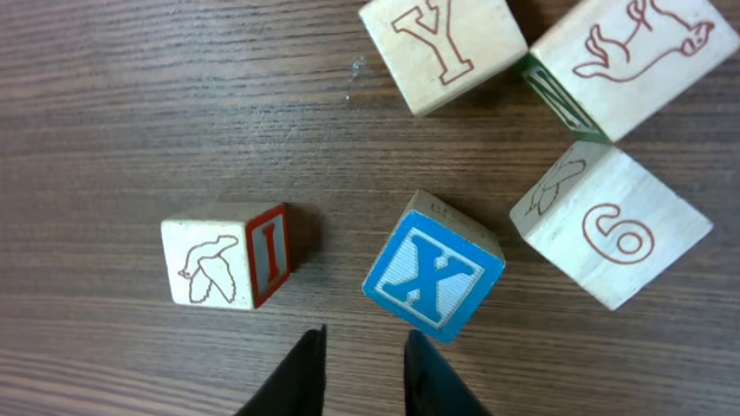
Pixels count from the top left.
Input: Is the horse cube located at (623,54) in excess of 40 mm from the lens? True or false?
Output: True
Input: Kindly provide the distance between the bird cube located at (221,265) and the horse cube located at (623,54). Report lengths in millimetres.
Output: 119 mm
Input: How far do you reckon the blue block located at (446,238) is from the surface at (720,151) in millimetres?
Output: 84 mm
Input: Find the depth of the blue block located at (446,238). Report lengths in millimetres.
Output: 103 mm
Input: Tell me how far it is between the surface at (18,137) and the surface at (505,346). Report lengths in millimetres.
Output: 218 mm
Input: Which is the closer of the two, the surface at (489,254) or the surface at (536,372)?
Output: The surface at (489,254)
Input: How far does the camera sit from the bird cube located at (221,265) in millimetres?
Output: 119 mm
